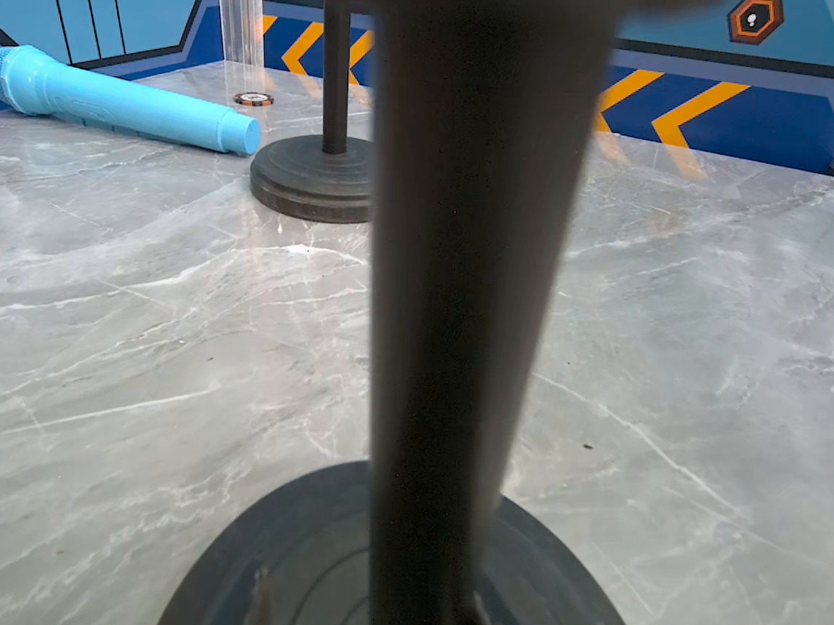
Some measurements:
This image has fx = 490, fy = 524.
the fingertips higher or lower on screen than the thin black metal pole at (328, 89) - lower
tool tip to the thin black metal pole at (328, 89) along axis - 27.5 cm
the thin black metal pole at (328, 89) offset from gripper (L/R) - left 2.3 cm
